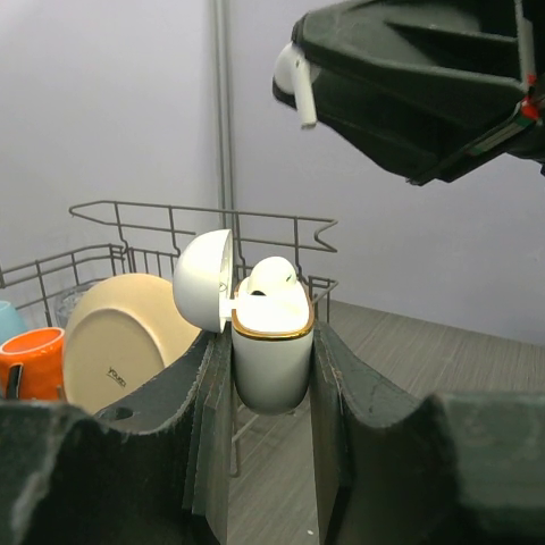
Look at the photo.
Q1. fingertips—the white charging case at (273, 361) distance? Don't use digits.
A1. thirty-four millimetres

